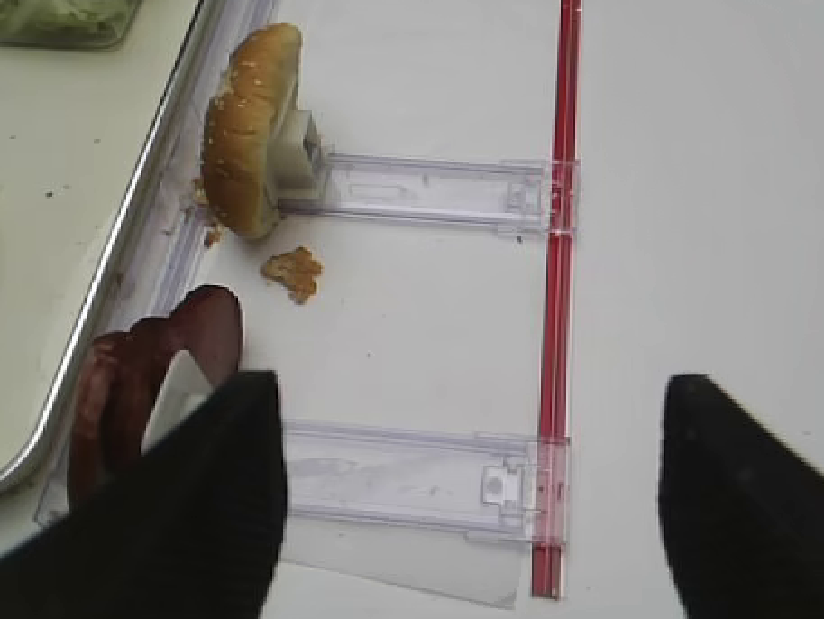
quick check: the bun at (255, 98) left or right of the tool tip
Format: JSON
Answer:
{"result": "left"}
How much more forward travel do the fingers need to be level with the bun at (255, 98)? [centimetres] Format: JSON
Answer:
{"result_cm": 22.7}
